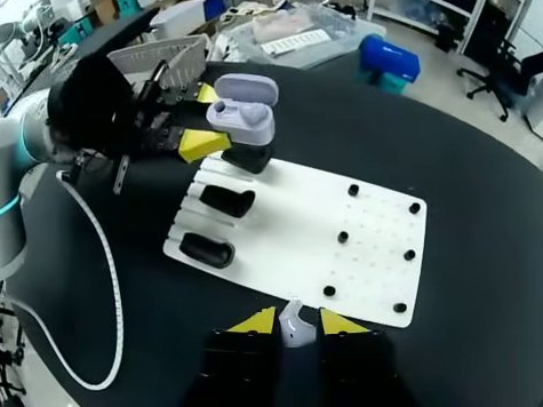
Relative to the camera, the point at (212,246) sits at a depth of 0.241 m.
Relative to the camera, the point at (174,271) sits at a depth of 0.267 m.
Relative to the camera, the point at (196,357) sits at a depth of 0.221 m.
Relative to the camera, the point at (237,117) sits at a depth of 0.162 m.
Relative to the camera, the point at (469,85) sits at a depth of 1.505 m.
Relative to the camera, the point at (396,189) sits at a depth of 0.284 m.
